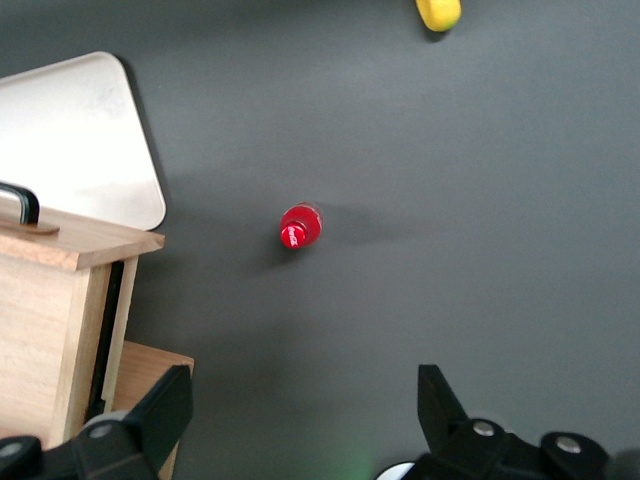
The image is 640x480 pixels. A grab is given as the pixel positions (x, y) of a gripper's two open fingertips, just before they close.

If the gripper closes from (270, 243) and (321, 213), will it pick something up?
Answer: Yes

